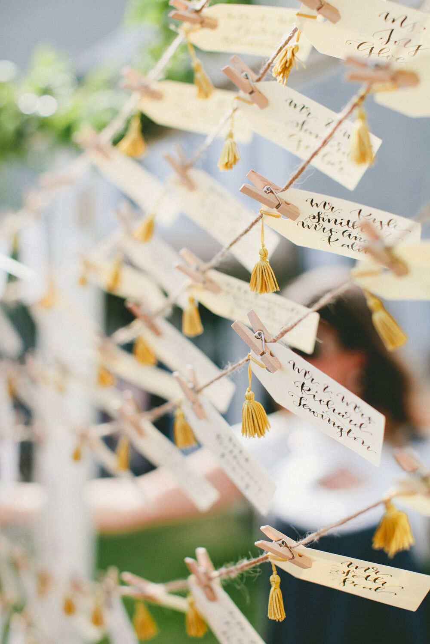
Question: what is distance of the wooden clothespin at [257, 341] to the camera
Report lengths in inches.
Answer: 16.9

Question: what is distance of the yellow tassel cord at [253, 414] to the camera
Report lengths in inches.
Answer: 17.3

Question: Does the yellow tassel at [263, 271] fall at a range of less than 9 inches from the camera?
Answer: No

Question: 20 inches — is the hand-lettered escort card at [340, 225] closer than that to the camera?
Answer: Yes

